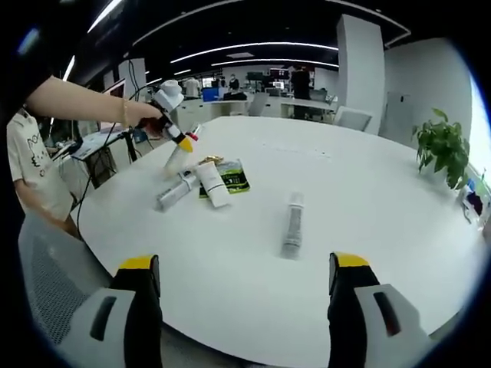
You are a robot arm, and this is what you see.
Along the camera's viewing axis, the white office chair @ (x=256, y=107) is 2034 mm out.
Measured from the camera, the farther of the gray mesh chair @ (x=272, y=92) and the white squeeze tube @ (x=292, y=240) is the gray mesh chair.
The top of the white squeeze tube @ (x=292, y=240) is 30 mm above the tabletop.
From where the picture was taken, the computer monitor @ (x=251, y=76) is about 4699 mm away.
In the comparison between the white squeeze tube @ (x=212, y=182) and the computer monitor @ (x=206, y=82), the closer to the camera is the white squeeze tube.
